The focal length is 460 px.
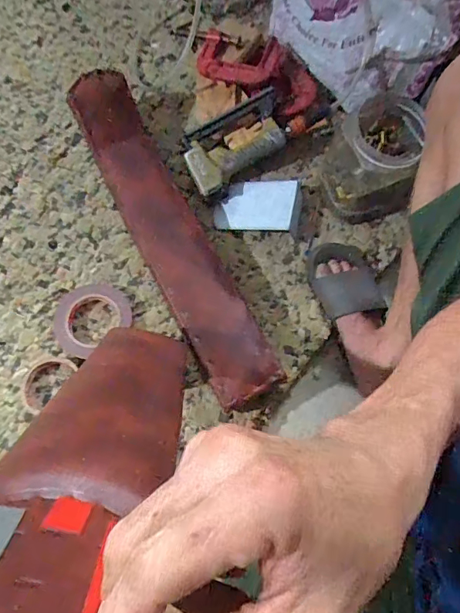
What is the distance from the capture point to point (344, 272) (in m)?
0.762

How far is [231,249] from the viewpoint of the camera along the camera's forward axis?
2.530 ft

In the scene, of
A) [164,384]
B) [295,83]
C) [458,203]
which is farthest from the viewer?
[295,83]

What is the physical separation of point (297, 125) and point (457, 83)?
315 mm

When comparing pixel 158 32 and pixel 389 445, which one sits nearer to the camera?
pixel 389 445

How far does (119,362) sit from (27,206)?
0.484 meters

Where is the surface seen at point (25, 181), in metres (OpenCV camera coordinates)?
(-0.360, -0.219, 0.800)

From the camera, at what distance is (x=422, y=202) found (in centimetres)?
59.8

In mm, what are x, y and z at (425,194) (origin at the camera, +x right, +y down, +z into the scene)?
(249, -143, 588)

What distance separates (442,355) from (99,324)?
564mm

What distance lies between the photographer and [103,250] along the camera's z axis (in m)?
0.774

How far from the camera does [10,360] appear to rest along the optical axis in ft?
2.357

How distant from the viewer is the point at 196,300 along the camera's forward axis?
2.283 feet

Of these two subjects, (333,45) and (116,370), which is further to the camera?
(333,45)

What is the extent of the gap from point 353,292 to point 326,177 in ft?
0.643

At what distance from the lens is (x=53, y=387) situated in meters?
0.708

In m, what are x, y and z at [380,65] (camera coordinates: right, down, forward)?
(0.246, -0.394, 0.742)

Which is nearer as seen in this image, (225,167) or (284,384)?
(284,384)

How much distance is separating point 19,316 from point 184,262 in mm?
277

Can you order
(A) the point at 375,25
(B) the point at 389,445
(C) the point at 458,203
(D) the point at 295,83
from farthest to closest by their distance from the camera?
1. (D) the point at 295,83
2. (A) the point at 375,25
3. (C) the point at 458,203
4. (B) the point at 389,445

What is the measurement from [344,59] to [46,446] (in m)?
0.745

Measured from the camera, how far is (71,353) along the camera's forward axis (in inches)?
27.75

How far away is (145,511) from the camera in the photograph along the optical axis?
0.175m
